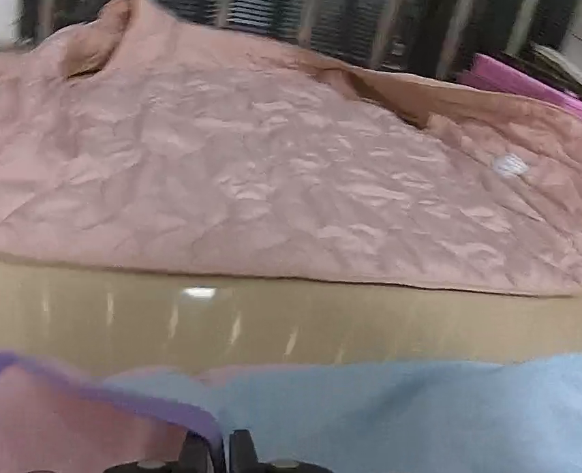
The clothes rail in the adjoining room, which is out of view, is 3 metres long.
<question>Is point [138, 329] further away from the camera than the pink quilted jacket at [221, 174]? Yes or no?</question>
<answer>no</answer>
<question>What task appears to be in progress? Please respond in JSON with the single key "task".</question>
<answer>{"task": "handling or folding fabric items on a table"}</answer>
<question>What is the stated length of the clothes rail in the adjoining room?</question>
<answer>3 metres</answer>
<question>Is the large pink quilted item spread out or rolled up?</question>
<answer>Mostly spread out</answer>
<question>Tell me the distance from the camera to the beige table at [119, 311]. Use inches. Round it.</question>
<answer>Roughly 9 inches.</answer>
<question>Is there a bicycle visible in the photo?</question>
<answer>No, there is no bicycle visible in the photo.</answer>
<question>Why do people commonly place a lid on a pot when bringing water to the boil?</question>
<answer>A lid retains heat, so the water boils sooner.</answer>
